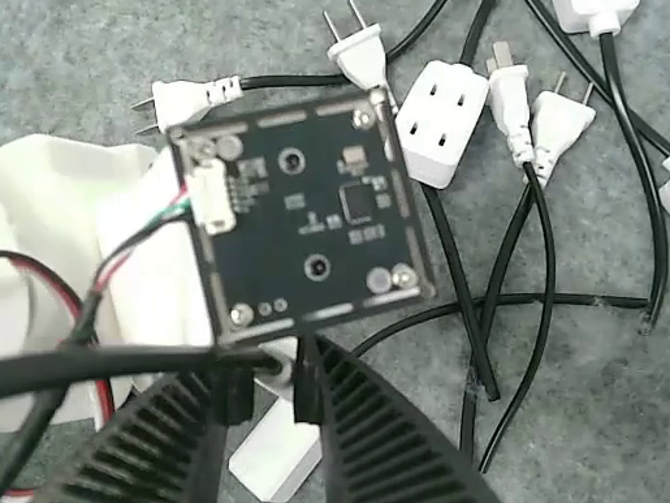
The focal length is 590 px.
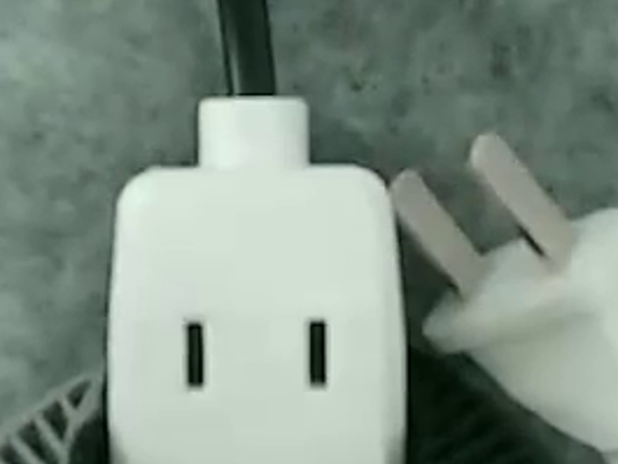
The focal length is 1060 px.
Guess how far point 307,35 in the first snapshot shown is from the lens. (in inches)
10.7 in
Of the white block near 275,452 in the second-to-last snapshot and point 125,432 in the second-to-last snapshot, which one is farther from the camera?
the white block near 275,452 in the second-to-last snapshot
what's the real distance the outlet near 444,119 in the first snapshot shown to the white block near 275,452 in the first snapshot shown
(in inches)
5.9 in
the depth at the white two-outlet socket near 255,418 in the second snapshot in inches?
3.4 in
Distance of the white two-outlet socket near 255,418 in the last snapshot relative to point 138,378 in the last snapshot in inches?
0.4 in
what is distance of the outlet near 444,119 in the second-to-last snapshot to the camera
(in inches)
9.5 in
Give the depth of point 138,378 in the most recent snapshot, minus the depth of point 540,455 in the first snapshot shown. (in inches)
-6.1 in
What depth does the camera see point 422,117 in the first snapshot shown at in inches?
9.5 in
